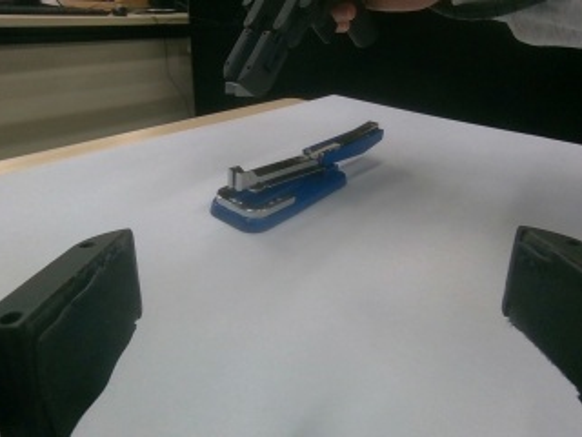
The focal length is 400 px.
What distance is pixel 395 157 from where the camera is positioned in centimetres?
46.4

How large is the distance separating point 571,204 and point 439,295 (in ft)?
0.751

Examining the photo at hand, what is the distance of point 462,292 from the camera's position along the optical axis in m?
0.254

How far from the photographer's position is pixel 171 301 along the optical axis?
229mm

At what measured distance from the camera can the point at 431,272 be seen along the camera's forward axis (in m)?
0.271

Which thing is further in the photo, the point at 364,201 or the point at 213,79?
the point at 213,79

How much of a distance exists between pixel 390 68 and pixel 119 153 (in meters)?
0.688

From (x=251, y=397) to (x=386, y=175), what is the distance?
0.964 feet

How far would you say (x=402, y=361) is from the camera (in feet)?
0.661

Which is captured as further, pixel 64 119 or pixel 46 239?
pixel 64 119

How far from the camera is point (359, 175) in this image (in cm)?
41.1

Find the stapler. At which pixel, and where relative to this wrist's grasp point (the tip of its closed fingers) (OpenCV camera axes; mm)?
(288,182), offset (-9, -37, 217)

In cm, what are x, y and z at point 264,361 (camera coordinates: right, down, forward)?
(-1.3, 7.1, 19.6)

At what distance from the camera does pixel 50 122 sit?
3.902 ft

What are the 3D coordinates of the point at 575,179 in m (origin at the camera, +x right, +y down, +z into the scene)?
(0.314, -0.043, 0.439)

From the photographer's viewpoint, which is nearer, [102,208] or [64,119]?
[102,208]

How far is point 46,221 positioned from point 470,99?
0.797 m

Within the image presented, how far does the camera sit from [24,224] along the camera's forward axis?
0.947 ft
